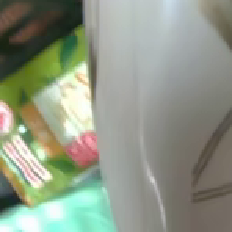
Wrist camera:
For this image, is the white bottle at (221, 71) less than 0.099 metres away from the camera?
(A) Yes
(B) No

(A)

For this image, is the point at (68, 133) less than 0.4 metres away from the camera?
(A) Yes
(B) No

(A)

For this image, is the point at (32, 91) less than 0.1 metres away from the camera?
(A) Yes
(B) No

(B)

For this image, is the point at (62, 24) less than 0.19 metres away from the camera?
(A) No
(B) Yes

(A)

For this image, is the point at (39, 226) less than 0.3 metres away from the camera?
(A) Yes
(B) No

(A)

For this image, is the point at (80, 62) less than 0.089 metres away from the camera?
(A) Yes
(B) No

(B)

